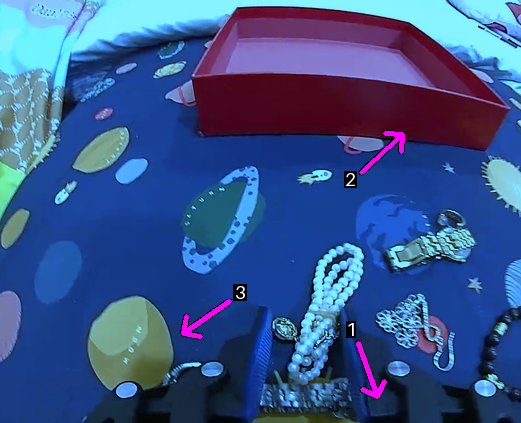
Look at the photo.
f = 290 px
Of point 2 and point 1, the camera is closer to point 1.
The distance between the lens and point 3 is 12.1 centimeters.
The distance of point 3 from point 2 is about 19.6 centimeters.
